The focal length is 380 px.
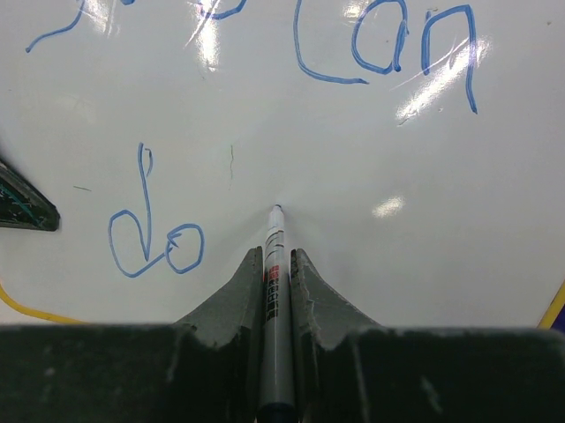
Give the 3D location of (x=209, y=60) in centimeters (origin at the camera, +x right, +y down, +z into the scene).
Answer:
(-3.7, -7.6, 19.2)

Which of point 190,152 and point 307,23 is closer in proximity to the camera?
point 307,23

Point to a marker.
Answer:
(274,231)

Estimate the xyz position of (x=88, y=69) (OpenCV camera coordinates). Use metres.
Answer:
(-0.103, -0.076, 0.202)

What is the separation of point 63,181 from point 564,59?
0.271m

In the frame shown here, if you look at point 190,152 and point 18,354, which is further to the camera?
point 190,152

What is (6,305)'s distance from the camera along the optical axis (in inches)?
11.72

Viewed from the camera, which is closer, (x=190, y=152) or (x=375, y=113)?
(x=375, y=113)

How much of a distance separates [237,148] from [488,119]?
127mm

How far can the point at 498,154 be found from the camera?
0.189 m

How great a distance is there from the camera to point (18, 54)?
20.3 centimetres

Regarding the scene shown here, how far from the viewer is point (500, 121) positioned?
0.597 ft

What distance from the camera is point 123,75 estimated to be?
20.1cm

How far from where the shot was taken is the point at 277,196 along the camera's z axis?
21.6 cm

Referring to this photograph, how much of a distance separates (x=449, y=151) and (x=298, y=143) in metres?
0.077

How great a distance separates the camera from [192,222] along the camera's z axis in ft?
0.757

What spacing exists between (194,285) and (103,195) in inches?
3.13

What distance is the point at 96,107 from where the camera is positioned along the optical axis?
0.691ft
